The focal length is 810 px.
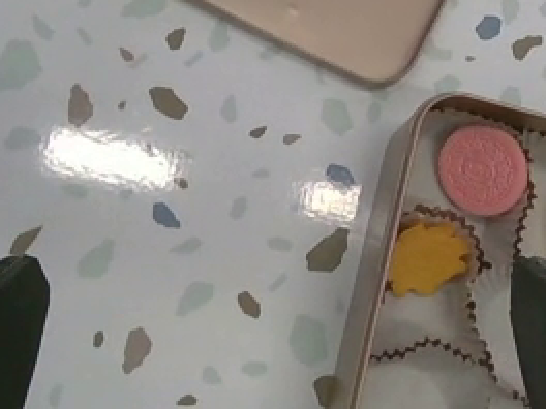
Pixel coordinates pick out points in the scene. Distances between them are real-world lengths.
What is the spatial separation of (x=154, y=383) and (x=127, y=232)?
7.0cm

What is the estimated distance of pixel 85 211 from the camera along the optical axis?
0.387 m

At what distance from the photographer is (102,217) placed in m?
0.387

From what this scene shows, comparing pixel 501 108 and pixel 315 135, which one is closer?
pixel 501 108

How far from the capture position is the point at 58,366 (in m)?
0.378

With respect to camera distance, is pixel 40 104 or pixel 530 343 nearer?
pixel 530 343

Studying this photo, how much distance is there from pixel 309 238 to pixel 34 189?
0.132 metres

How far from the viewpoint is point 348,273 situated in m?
0.391

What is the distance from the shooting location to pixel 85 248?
1.263ft

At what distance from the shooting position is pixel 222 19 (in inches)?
15.86

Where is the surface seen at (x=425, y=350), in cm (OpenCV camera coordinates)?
(6.9, 6.6, 37.0)

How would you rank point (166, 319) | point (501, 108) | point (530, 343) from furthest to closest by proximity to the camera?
point (166, 319)
point (501, 108)
point (530, 343)

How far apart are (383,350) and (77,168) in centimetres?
16.8

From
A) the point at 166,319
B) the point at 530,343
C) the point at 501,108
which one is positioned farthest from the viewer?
the point at 166,319

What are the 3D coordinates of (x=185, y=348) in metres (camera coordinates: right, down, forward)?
(-0.040, 0.066, 0.382)

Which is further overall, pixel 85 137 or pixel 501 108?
pixel 85 137

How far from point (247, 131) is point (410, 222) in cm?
9.2

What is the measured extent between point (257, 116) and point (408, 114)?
0.251 ft

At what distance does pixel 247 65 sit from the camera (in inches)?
15.82

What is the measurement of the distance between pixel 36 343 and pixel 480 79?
31.4cm

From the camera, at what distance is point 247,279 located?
388mm

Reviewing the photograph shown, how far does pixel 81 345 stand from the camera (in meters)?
0.379

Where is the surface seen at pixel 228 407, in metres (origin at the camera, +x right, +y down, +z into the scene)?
(-0.020, 0.093, 0.380)
